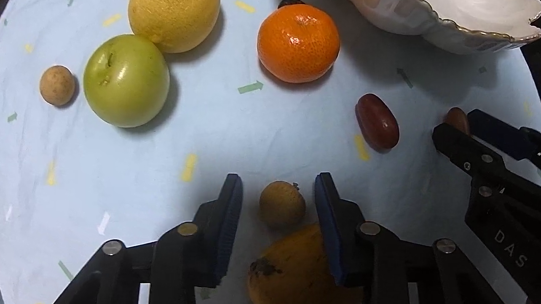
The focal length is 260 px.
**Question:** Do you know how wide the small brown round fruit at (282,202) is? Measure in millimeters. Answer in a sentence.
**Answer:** The estimated width of the small brown round fruit at (282,202) is 23 mm.

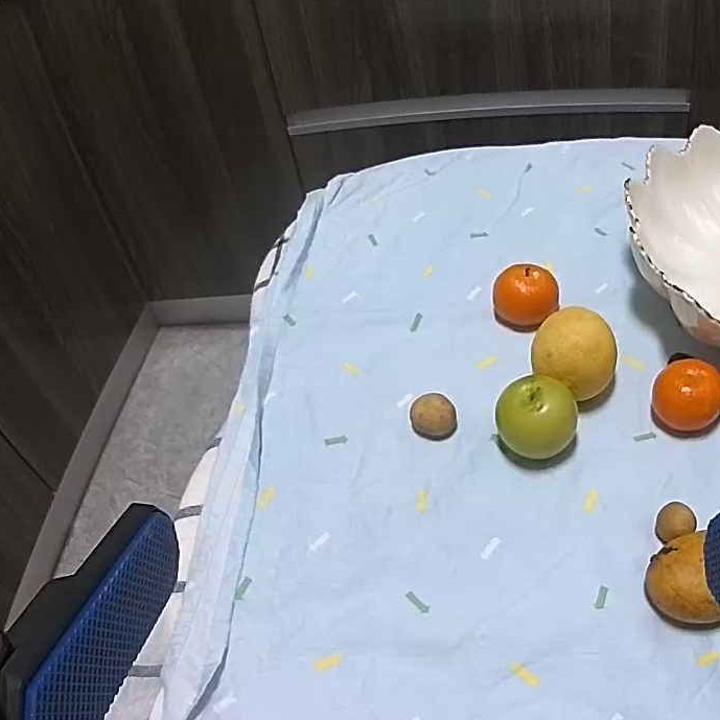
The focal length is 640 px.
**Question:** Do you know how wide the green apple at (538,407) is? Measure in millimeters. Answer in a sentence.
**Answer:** The estimated width of the green apple at (538,407) is 47 mm.

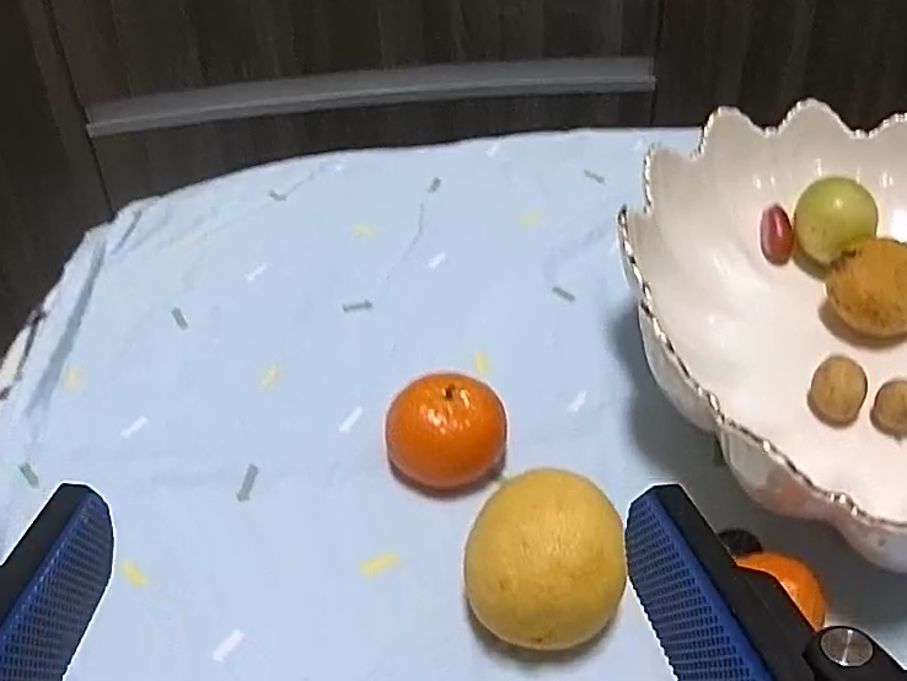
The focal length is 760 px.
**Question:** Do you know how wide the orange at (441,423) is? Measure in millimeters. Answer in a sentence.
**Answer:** The estimated width of the orange at (441,423) is 46 mm.

